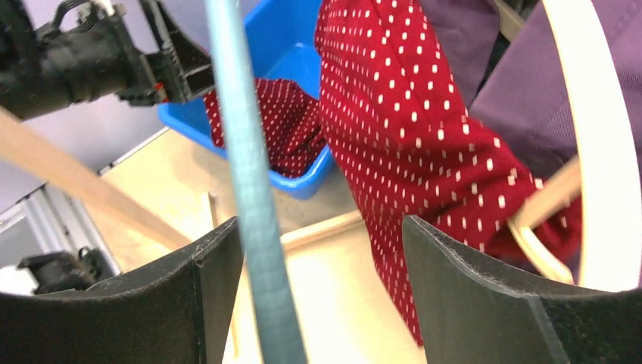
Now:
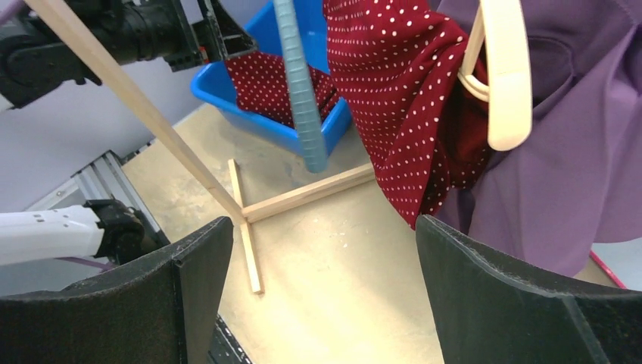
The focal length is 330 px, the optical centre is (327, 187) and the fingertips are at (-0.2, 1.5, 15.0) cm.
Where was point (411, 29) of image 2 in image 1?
[443, 144]
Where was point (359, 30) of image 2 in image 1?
[366, 112]
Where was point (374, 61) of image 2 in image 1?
[382, 152]
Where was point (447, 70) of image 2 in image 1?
[496, 217]
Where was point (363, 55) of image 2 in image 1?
[368, 141]
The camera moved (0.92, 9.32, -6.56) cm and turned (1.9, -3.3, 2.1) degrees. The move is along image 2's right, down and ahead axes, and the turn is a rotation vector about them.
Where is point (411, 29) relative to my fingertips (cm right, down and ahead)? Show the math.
Same point in image 1: (443, 144)
Lens distortion: small
With the camera's turn undone = (443, 144) rotated by (-1.9, 3.3, -2.1) degrees = (463, 150)
Disparity in y = 150 − 29 = 121 px
Pixels from centre = 150 − 187 = -37 px
Depth = (focal length × move down − pixels from centre × move ahead) ÷ disparity = (330 × 9.32 − (-37) × (-6.56)) ÷ 121 = (3075.6 − 242.72) ÷ 121 = 2832.88 ÷ 121 = 23.4 cm
Right of the camera ≈ 6.1 cm
Down from the camera ≈ -11.4 cm
From the fingertips = (right, down, depth) − fingertips = (6.1, -11.4, 23.4) − (-0.2, 1.5, 15.0) = (6.3, -12.9, 8.4) cm
Between the fingers? no
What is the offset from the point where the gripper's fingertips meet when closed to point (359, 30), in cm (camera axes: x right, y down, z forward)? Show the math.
Same point in image 1: (366, 112)
Lens distortion: small
With the camera's turn undone = (366, 112) rotated by (-1.9, 3.3, -2.1) degrees = (382, 121)
Disparity in y = 121 − 30 = 91 px
Pixels from centre = 121 − 187 = -66 px
Depth = (focal length × move down − pixels from centre × move ahead) ÷ disparity = (330 × 9.32 − (-66) × (-6.56)) ÷ 91 = (3075.6 − 432.96) ÷ 91 = 2642.64 ÷ 91 = 29.0 cm
Right of the camera = (x − centre x) × depth ÷ focal length = (359 − 327) × 29.0 ÷ 330 = 2.8 cm
Down from the camera = (y − centre y) × depth ÷ focal length = (30 − 187) × 29.0 ÷ 330 = -13.8 cm
From the fingertips = (right, down, depth) − fingertips = (2.8, -13.8, 29.0) − (-0.2, 1.5, 15.0) = (3.0, -15.3, 14.0) cm
Between the fingers? no
